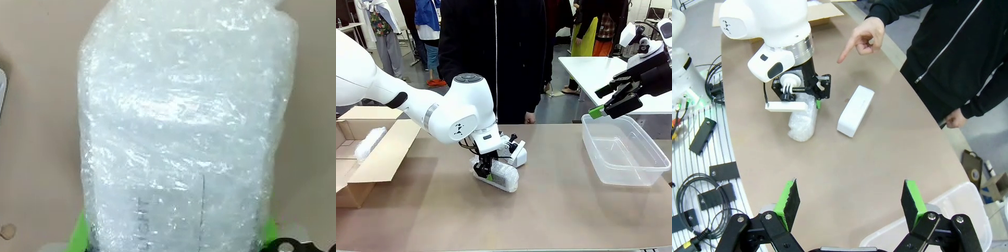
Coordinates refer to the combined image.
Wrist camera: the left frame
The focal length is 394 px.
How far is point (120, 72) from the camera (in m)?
0.097
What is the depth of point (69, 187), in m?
0.206
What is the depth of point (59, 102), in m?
0.190
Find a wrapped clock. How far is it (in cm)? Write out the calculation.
Position in the image: (186, 137)
Endpoints: (80, 140), (279, 140)
Size in the image = 279 − 80 = 199 px
Actual size ≈ 5.2 cm
Distance from the camera = focal length × actual size ÷ size in the image = 394 × 5.2 ÷ 199 = 10.3 cm
